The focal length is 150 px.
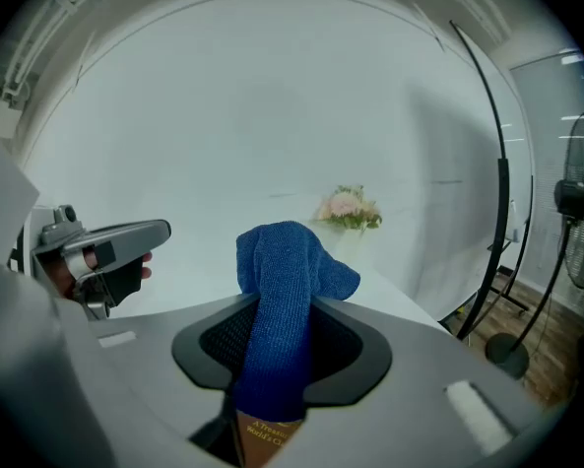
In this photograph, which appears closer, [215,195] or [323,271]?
[323,271]

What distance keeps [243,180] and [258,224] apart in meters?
0.14

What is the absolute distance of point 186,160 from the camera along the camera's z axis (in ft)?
1.22

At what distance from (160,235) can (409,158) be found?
736mm

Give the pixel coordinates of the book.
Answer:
[263,437]

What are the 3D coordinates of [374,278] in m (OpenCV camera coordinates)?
(0.293, 0.158, 0.485)

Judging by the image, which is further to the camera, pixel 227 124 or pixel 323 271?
pixel 227 124

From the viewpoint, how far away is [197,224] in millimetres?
427

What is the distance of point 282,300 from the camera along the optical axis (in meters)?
0.09

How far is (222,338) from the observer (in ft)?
0.21

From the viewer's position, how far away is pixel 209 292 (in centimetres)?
48.9

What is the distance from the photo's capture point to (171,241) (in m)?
0.43

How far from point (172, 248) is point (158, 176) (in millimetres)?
254

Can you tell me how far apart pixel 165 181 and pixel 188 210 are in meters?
0.13

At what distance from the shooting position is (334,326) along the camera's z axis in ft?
0.24

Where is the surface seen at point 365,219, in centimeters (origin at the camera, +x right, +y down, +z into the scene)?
(18.0, -3.5, 34.3)

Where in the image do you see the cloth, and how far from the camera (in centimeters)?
[282, 300], 9.3 centimeters

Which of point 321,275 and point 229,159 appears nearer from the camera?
point 321,275

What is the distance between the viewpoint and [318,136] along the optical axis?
0.40 meters
